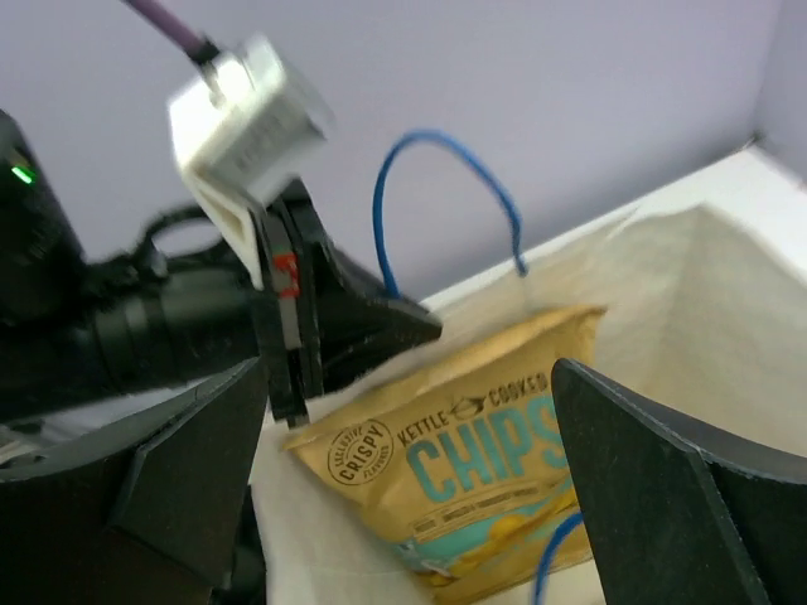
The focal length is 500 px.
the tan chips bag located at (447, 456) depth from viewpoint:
13.1 inches
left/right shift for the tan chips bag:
right 0.9 inches
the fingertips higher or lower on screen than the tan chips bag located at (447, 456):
higher
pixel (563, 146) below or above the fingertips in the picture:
above
